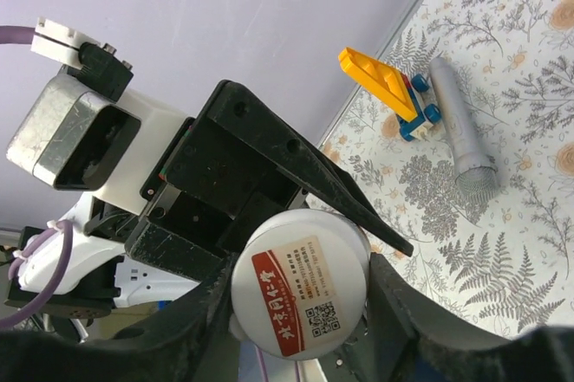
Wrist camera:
Question: Lateral offset, tool tip to the barcode located at (321, 314)?
Answer: 0.5 centimetres right

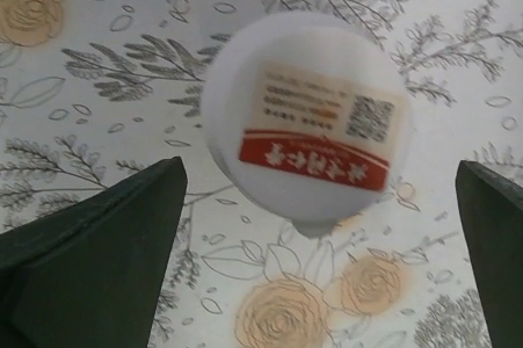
Question: Lateral offset, tool tip to the barcode located at (369, 122)?
Answer: 1.1 centimetres right

